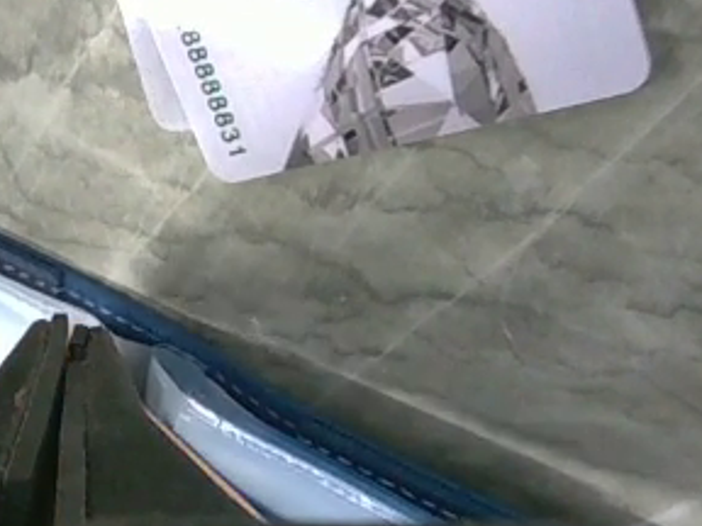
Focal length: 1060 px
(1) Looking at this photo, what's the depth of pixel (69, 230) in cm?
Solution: Around 15.8 centimeters.
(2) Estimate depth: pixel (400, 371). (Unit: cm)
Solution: The depth is 15.2 centimeters.
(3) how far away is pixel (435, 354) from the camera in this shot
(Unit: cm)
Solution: Maybe 14.9 centimeters.
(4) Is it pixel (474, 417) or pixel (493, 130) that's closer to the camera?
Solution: The closer one is pixel (493, 130).
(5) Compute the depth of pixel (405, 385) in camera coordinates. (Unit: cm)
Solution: Close to 15.3 centimeters.
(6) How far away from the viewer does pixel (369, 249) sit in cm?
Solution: Its depth is about 14.4 centimeters.
